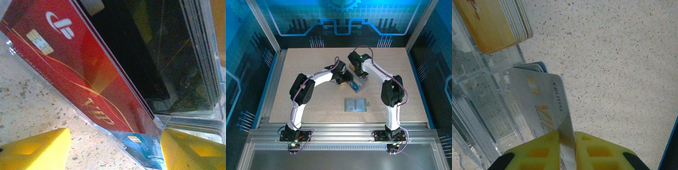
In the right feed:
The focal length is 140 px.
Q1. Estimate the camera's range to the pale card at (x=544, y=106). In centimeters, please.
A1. That's 9.5 centimeters.

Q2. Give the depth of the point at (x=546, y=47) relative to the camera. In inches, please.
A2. Around 7.6 inches.

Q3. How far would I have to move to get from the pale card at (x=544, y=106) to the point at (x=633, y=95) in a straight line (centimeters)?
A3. About 25.2 centimeters.

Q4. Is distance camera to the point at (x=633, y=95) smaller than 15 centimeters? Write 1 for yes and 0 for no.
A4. 0

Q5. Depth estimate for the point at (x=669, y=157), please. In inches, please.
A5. Looks like 16.7 inches.

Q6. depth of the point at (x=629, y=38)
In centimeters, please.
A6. 25.5 centimeters or so.

